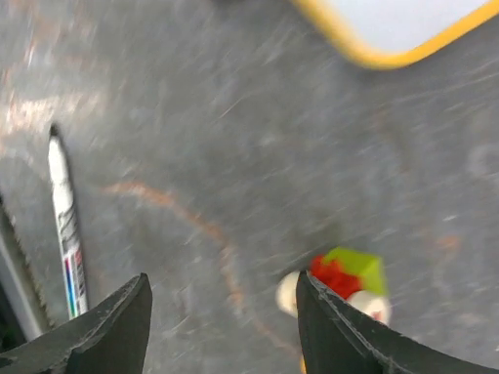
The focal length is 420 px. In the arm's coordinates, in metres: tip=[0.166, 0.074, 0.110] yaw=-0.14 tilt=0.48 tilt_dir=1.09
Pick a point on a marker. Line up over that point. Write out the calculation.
Marker: pixel (59, 173)
Where the gripper would land: (194, 190)
Gap right in the image ≈ -0.072 m
Gap up in the image ≈ 0.013 m
Image right, in the arm's axes = (cos(yaw), sin(yaw)) = (cos(-0.14), sin(-0.14)) = (0.990, -0.140)
Image up, in the arm's axes = (-sin(yaw), cos(yaw)) = (0.140, 0.990)
Move = gap right * image right + gap up * image up = -0.072 * (0.990, -0.140) + 0.013 * (0.140, 0.990) = (-0.069, 0.023) m
Target = tip + move = (0.166, 0.074) + (-0.069, 0.023) = (0.097, 0.097) m
Length of the move = sqrt((-0.069)^2 + 0.023^2) = 0.073 m
Lined up before the move (within 0.02 m)? 0.073 >= 0.02, so no
